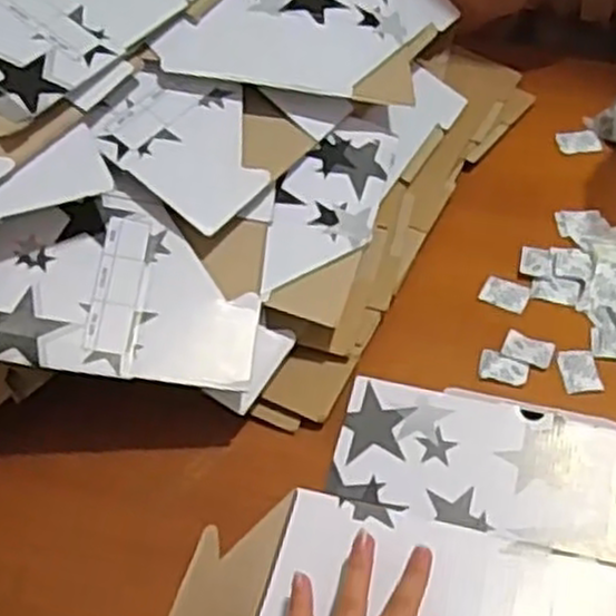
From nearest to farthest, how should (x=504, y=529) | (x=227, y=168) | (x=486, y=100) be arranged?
(x=504, y=529) < (x=227, y=168) < (x=486, y=100)

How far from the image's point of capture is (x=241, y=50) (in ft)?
2.344

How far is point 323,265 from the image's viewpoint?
677mm

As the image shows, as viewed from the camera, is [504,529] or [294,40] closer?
[504,529]

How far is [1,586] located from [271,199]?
350 mm

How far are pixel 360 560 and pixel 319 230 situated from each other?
0.300 m

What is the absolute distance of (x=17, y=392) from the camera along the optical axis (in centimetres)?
65.6

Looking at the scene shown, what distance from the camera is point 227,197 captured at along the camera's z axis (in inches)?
26.19

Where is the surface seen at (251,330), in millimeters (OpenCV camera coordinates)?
(-42, 16, 640)

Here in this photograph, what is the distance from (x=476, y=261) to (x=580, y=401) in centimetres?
16.0

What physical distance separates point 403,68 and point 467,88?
154 millimetres

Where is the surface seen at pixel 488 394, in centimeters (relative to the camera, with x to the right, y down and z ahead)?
(14.3, 6.9, 66.8)

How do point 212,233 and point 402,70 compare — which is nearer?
point 212,233

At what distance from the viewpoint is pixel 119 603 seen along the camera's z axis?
602 millimetres

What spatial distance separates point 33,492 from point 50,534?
0.037 m

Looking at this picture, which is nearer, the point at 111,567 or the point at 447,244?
the point at 111,567

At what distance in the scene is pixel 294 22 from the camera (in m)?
0.732

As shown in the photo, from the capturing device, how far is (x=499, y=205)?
798 millimetres

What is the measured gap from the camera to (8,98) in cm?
60.3

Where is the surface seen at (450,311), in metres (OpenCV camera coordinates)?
(0.122, 0.003, 0.722)

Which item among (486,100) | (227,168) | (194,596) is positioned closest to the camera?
(194,596)

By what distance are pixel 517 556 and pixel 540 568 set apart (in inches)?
0.57

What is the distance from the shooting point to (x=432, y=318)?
71.8 centimetres
